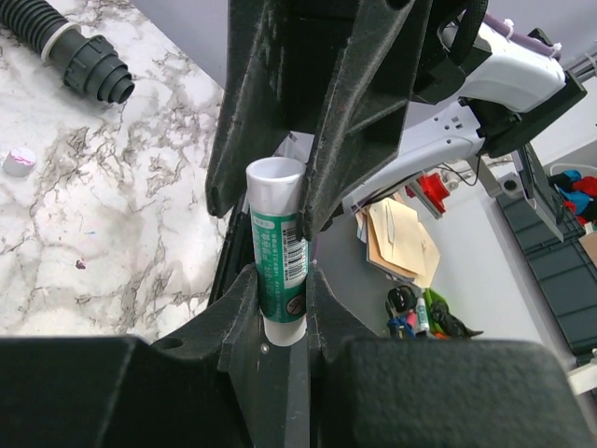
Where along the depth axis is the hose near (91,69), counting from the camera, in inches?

15.2 inches

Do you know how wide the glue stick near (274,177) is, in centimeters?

1.8 centimeters

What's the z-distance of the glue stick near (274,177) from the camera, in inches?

4.4 inches

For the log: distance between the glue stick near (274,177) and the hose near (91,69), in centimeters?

38.2 centimeters

